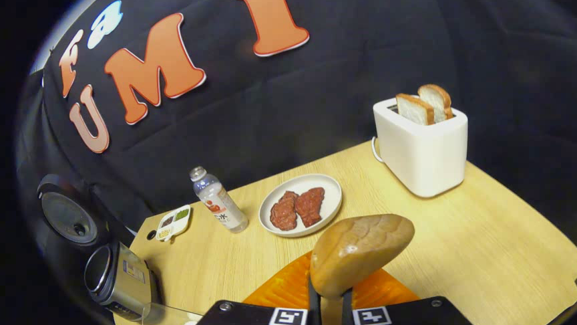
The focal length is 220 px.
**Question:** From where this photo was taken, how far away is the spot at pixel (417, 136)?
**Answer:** 0.277 m.

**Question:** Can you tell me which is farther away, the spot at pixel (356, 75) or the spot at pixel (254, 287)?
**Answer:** The spot at pixel (356, 75).

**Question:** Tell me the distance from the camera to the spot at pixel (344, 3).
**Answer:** 0.444 m.

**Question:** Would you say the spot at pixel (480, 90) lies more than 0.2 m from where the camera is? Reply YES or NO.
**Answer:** YES.

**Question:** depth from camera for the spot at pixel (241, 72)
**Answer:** 0.555 m.

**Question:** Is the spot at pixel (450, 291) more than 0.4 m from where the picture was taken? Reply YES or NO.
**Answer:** NO.

